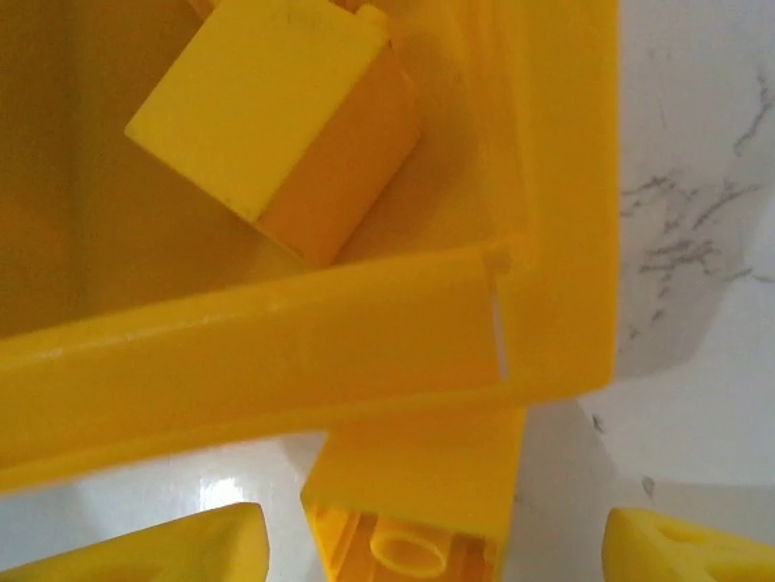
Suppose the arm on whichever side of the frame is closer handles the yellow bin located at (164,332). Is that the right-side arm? No
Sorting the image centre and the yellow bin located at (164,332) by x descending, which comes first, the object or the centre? The centre
